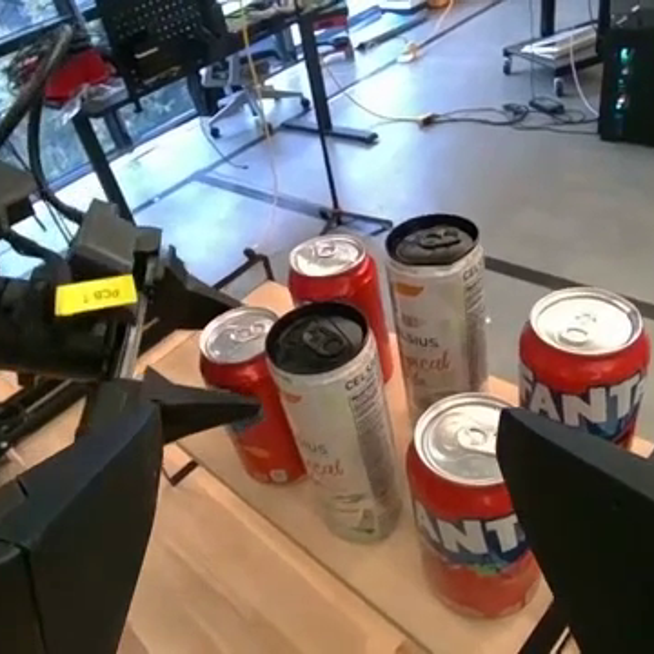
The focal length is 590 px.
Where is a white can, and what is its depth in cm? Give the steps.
Position in the image: (320, 344)
Opposite edges: (295, 436), (387, 409)
Size in the image = √((387 - 295)² + (436 - 409)²) = 96 px
Real size ≈ 5.2 cm
Depth = focal length · real size / size in the image = 590 · 5.2 / 96 = 32.0 cm
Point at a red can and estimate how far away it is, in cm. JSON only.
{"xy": [582, 336], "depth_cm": 30.4}
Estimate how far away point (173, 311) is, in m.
0.413
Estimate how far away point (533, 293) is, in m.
2.050
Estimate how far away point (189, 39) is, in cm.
234.6
